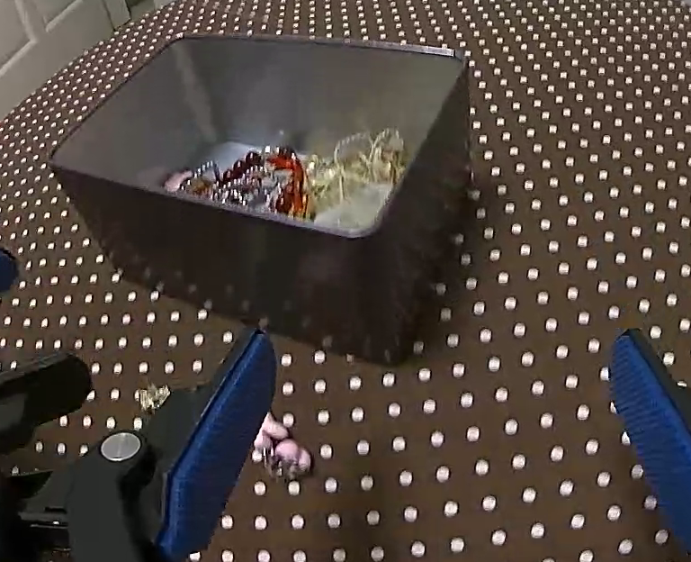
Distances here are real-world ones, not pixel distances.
measured distance point 393,164 to point 568,485 - 14.6 centimetres
depth of point 557,113 - 25.6 centimetres
point 557,113 → point 559,469 length - 18.0 centimetres
